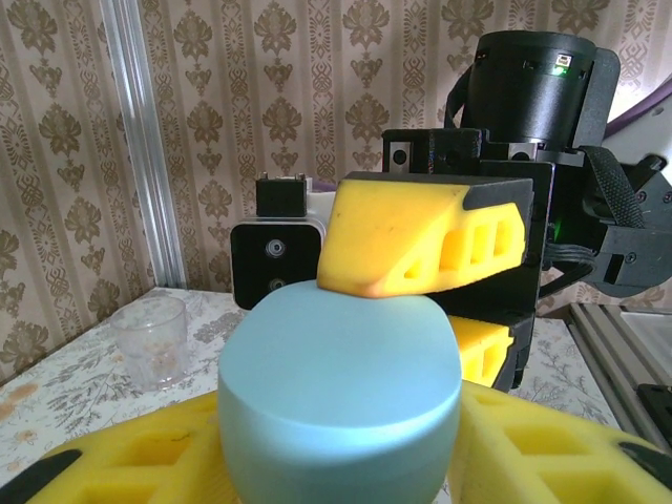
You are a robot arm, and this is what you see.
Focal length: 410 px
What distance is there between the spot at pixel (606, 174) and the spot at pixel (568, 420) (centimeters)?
About 18.1 centimeters
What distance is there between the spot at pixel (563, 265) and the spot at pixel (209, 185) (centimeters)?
About 63.9 centimeters
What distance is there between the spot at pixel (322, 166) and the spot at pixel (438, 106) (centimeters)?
About 20.2 centimeters
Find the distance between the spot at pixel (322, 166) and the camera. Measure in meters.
About 0.676 meters
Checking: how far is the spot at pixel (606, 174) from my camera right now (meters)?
About 0.205 meters
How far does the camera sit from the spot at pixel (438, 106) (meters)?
About 0.604 meters
